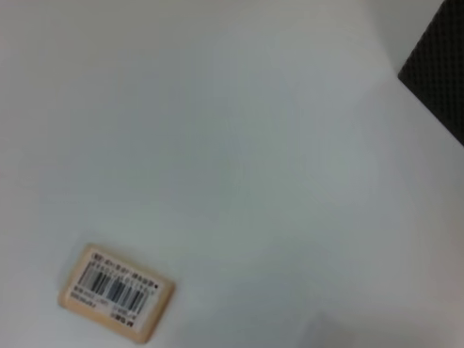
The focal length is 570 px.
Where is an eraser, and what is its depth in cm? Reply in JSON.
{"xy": [109, 290], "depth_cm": 18.9}
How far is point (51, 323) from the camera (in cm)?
19.5
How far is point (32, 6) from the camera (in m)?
0.21
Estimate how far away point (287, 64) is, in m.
0.21
